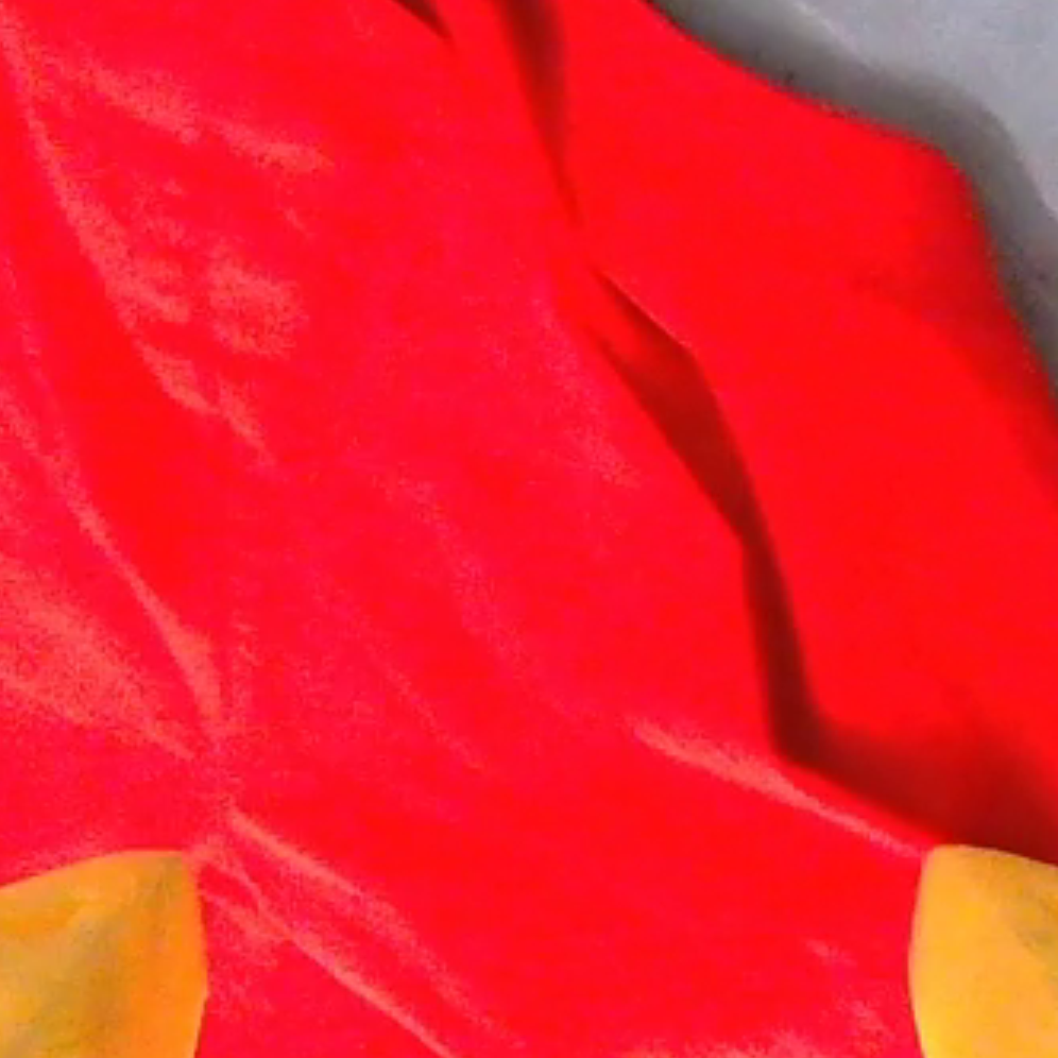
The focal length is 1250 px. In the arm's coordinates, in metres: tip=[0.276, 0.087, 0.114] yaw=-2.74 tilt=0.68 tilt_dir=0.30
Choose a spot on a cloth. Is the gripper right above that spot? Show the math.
Cloth: pixel (342, 591)
Going straight down, the gripper lands at: (965, 533)
Offset right in the picture ≈ -0.114 m
Offset up in the picture ≈ -0.047 m
Picture right, in the arm's axes = (cos(yaw), sin(yaw)) = (cos(-2.74), sin(-2.74)) = (-0.920, -0.391)
Picture up, in the arm's axes = (-sin(yaw), cos(yaw)) = (0.391, -0.920)
Move = offset right × picture right + offset up × picture up = -0.114 × (-0.920, -0.391) + (-0.047) × (0.391, -0.920) = (0.087, 0.088) m
Target = tip + move = (0.276, 0.087) + (0.087, 0.088) = (0.363, 0.175) m
Distance to move = √(0.087² + 0.088²) = 0.124 m
Lined up (within 0.02 m)? 0.124 ≥ 0.02, so no
